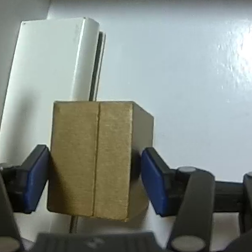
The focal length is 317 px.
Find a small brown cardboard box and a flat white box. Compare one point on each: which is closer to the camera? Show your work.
Small brown cardboard box: pixel (96, 157), depth ≈ 13.3 cm
Flat white box: pixel (50, 70), depth ≈ 21.2 cm
Comparison: 13.3 < 21.2
Closer to the camera: small brown cardboard box
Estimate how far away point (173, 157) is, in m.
0.19
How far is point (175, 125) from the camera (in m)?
0.19
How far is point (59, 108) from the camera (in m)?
0.14
